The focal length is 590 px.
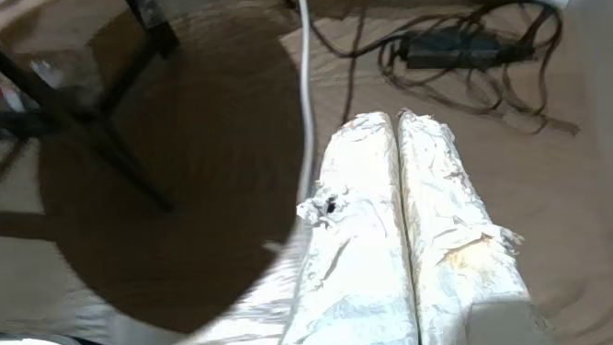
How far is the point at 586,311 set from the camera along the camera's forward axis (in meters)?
0.634

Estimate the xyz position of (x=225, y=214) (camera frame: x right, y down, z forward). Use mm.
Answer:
(-106, 55, 776)

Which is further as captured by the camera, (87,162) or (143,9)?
(87,162)

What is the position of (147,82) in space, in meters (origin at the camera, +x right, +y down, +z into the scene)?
(-0.225, -0.127, 0.847)

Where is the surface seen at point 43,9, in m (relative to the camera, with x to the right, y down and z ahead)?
(-0.398, -0.246, 0.910)

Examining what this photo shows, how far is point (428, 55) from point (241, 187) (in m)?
0.301

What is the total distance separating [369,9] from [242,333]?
46.6 cm

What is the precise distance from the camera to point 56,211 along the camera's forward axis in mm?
808

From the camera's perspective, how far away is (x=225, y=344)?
728mm

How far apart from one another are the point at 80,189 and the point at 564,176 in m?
0.626

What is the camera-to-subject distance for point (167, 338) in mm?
738

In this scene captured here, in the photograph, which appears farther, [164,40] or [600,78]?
[164,40]

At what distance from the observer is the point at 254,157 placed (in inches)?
31.19

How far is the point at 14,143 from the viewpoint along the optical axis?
850 millimetres

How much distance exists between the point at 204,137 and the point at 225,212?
11.0 centimetres

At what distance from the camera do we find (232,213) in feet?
2.543

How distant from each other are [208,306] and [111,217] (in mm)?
180

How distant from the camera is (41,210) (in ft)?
2.659

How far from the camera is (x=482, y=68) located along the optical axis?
749 mm

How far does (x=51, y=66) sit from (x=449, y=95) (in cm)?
56.8

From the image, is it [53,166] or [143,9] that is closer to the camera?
[143,9]
